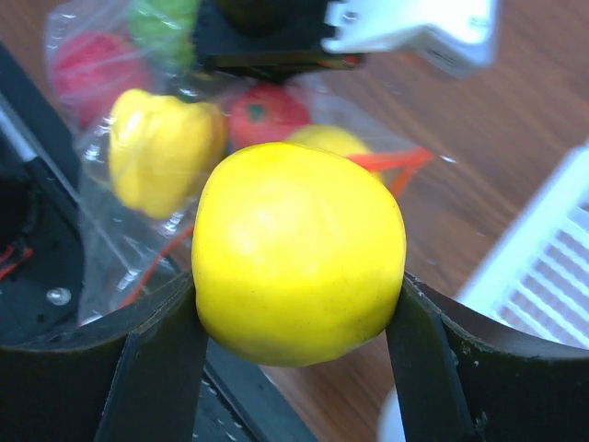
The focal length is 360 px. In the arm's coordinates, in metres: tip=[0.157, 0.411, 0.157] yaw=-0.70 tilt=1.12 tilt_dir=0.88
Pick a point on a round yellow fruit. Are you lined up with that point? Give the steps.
Round yellow fruit: pixel (299, 248)
Spot straight below the gripper: (298, 270)
Gap right in the image ≈ 0.001 m
Gap up in the image ≈ 0.000 m
Image right, in the arm's axes = (cos(yaw), sin(yaw)) = (cos(-0.70), sin(-0.70)) = (0.765, -0.644)
Image up, in the arm's axes = (-sin(yaw), cos(yaw)) = (0.644, 0.765)
Move = gap right × image right + gap up × image up = 0.001 × (0.765, -0.644) + 0.000 × (0.644, 0.765) = (0.001, -0.001) m
New position = tip + move = (0.157, 0.411) + (0.001, -0.001) = (0.158, 0.410) m
Length of the move = √(0.001² + (-0.001)²) = 0.001 m
Lined up (within 0.02 m)? 0.001 < 0.02, so yes
